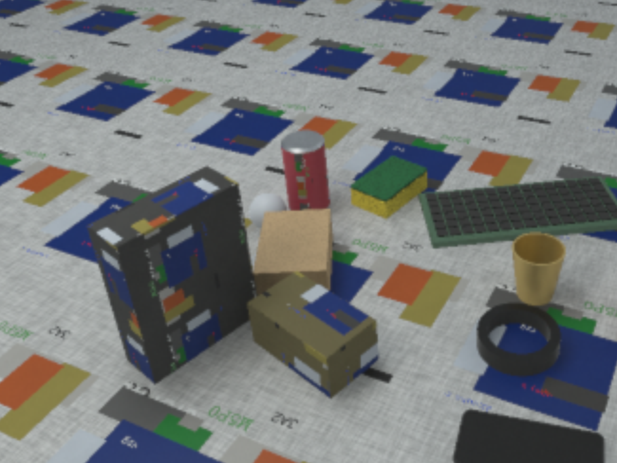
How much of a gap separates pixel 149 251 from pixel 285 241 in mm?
249

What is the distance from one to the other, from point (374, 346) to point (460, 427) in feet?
0.47

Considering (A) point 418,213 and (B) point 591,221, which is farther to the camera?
(A) point 418,213

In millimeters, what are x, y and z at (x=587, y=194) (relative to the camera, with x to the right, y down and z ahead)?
(434, -56, 1130)

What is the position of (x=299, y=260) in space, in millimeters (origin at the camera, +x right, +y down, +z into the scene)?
(-11, 38, 1014)

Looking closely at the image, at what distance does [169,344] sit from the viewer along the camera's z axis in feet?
3.03

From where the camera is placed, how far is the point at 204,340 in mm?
962

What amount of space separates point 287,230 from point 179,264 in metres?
0.23

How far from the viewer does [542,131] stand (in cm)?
133.1

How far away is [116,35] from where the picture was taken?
74.76 inches

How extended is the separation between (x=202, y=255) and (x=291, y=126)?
22.99 inches

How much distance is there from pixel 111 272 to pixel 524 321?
501mm

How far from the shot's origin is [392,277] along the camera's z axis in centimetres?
104.5

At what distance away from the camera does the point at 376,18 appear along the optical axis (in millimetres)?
1866

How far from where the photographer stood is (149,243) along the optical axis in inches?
33.11

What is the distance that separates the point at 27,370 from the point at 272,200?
0.39 m

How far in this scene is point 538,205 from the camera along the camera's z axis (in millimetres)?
1119

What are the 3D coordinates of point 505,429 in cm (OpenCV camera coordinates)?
(21.3, 21.4, 81.2)

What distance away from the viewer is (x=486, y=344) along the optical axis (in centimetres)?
89.3
